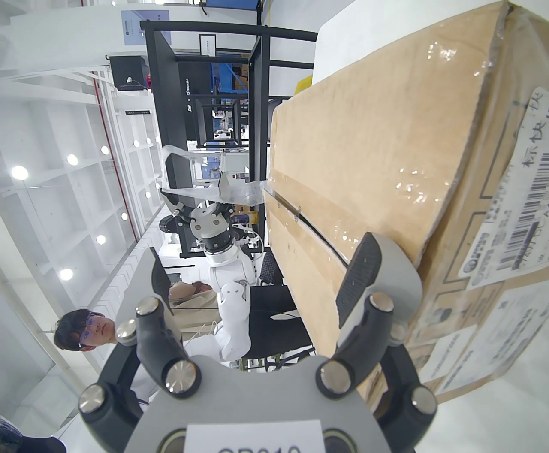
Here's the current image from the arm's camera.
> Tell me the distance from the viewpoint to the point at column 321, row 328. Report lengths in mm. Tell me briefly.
The estimated depth of the point at column 321, row 328 from the camera is 189 mm.
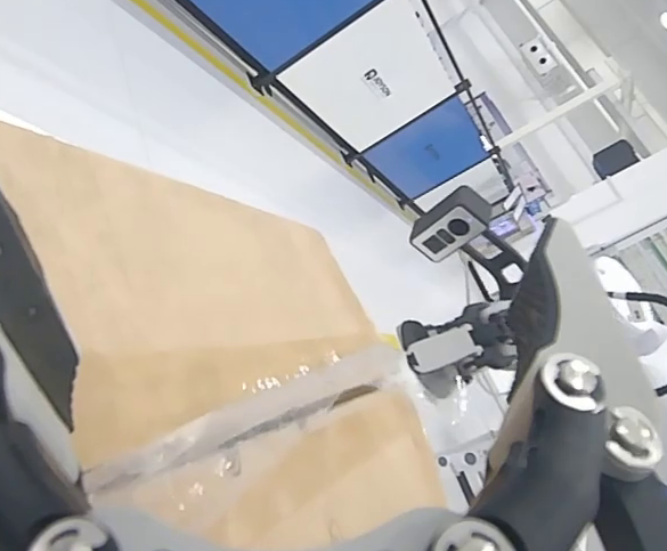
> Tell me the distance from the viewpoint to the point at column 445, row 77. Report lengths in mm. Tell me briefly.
The estimated depth of the point at column 445, row 77 from the camera is 3791 mm.
